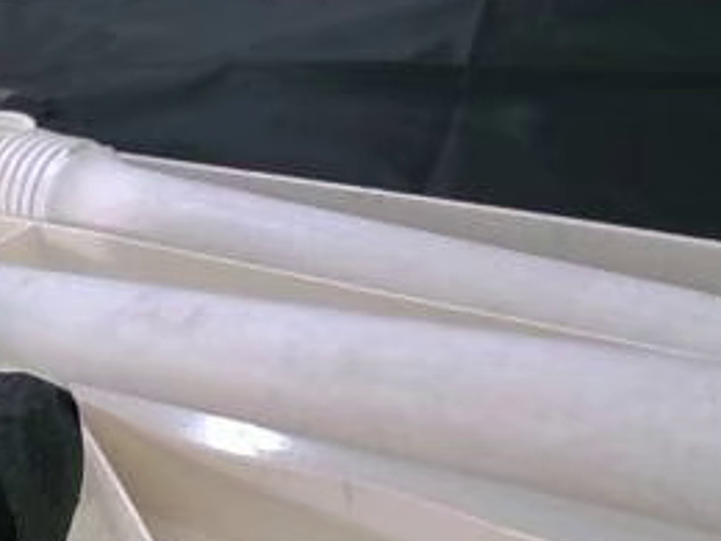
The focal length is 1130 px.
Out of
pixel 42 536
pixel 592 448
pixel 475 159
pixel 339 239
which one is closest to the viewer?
pixel 42 536

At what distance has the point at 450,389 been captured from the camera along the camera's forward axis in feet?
0.81

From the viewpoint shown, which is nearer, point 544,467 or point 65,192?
point 544,467

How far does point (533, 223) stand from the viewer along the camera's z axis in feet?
1.04

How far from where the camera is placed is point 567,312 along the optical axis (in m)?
0.28

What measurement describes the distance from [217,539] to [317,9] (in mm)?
410

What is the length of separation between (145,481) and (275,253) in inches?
3.07

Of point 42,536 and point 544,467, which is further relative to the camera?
point 544,467

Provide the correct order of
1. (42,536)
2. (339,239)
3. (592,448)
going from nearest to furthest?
(42,536), (592,448), (339,239)

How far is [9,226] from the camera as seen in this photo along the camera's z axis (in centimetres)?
36.1

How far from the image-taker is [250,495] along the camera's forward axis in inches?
10.24

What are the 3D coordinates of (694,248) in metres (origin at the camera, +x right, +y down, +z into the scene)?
(0.085, -0.005, 0.293)

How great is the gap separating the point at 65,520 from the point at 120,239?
0.25m

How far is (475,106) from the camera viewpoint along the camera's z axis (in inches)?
18.70

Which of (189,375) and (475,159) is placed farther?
(475,159)

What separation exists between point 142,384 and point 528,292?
98 millimetres

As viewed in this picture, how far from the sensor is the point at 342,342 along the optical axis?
26.3 cm

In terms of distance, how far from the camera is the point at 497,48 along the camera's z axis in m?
0.53

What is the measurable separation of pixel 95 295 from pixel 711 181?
0.713 ft

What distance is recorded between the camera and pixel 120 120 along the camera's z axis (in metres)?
0.51

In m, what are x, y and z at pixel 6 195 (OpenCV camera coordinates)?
(-0.116, -0.024, 0.369)

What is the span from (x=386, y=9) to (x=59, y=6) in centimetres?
21.8

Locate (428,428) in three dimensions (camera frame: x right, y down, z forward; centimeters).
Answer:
(1.4, 3.5, 25.0)
